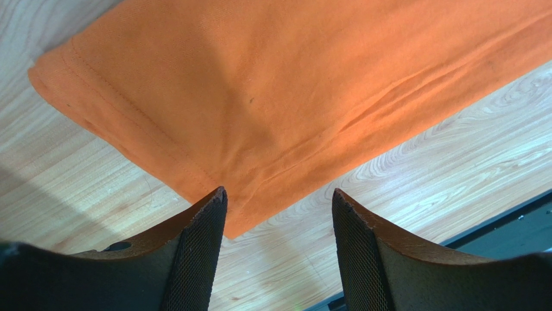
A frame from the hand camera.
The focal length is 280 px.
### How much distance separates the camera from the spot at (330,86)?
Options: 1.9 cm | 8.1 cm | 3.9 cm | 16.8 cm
16.8 cm

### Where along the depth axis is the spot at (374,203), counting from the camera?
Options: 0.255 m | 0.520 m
0.255 m

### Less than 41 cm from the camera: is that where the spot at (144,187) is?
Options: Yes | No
Yes

